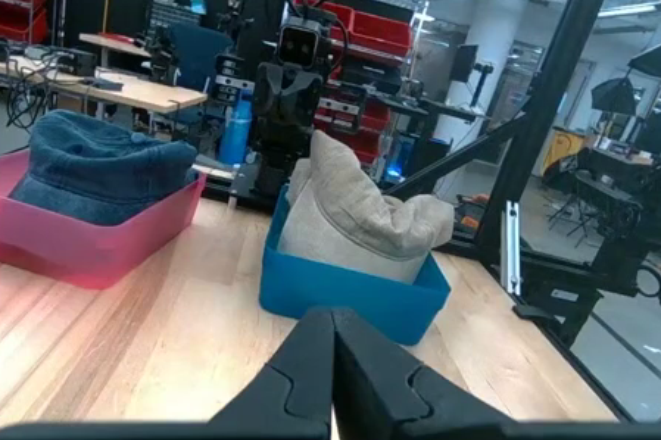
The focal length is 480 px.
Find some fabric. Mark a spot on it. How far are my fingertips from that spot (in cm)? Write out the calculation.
Where the fingertips would meet: pixel (332, 332), depth ~ 11.0 cm
Fabric: pixel (105, 171), depth ~ 47.7 cm
Forward = object depth - fingertip depth = 47.7 - 11.0 = 36.7 cm
Right of the fingertips ~ -19.3 cm
Down from the fingertips ~ -9.7 cm
Total distance = sqrt(forward**2 + right**2 + down**2) = sqrt(36.7**2 + (-19.3)**2 + (-9.7)**2) = 42.6 cm
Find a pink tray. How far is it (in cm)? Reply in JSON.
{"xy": [86, 253], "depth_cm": 42.1}
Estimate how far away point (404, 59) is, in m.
4.464
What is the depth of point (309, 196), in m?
0.525
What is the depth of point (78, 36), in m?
4.728
